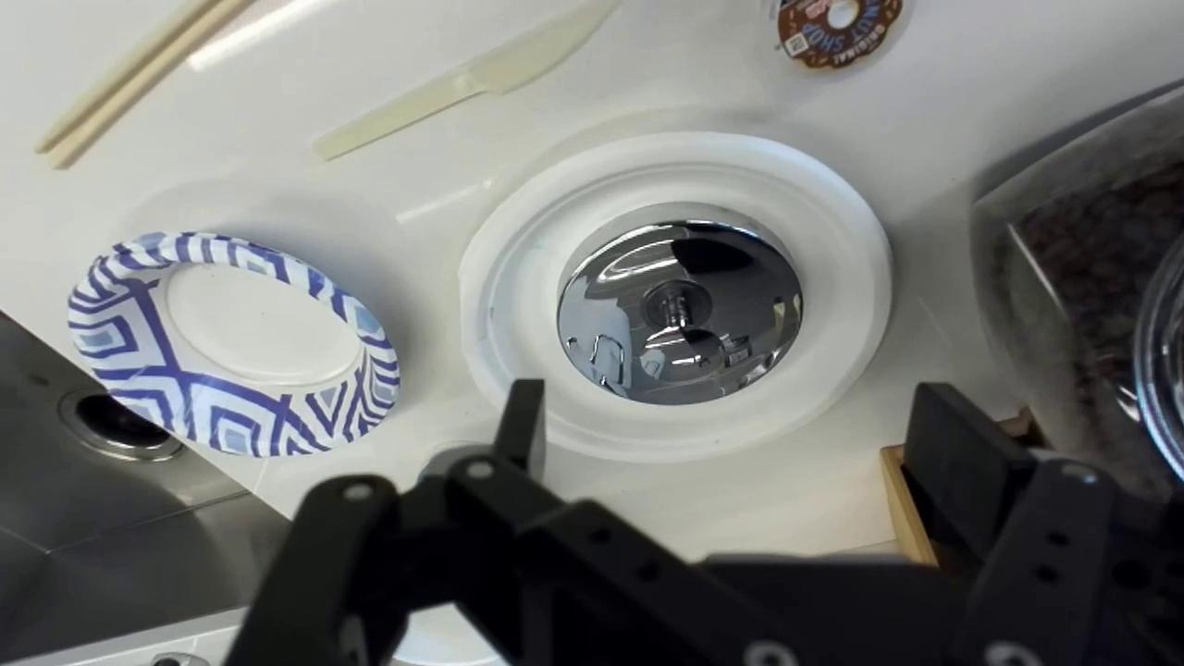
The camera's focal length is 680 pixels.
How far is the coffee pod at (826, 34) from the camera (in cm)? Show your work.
True span ≈ 3.6 cm
Edge pixels: (778, 34), (886, 34)
Span in pixels = 886 - 778 = 108 px
Depth = focal length * true span / span in pixels = 680 * 3.6 / 108 = 22.7 cm
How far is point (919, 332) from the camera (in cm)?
38.0
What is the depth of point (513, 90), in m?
0.284
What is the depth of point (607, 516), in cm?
9.5
